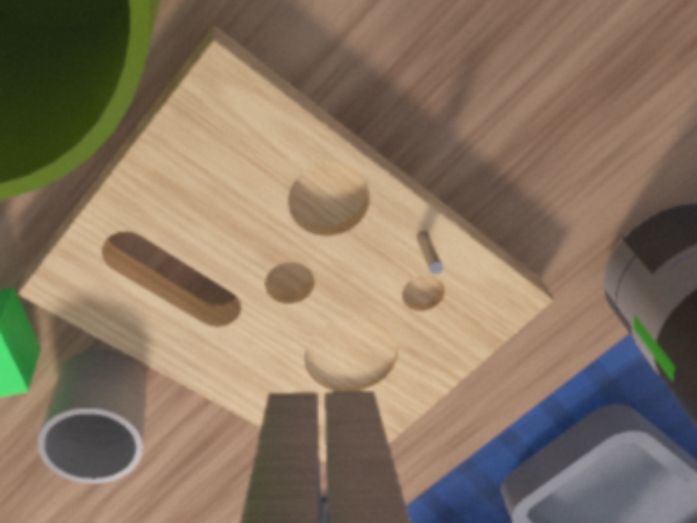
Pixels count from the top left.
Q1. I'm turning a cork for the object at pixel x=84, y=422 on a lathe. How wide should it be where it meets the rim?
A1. about 31 millimetres

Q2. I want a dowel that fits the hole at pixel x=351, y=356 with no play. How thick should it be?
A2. about 34 millimetres

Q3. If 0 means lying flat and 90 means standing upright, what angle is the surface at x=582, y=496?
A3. about 0°

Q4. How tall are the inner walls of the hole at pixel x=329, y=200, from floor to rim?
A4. about 7 millimetres

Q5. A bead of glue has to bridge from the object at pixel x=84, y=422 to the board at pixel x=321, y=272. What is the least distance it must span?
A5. about 9 millimetres

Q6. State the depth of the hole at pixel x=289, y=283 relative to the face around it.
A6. about 8 millimetres

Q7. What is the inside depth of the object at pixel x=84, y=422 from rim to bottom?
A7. about 28 millimetres

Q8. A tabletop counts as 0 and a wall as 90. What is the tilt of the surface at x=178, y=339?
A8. about 0°

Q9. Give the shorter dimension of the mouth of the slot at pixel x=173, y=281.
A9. about 16 millimetres

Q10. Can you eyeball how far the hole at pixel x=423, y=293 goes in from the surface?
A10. about 4 millimetres

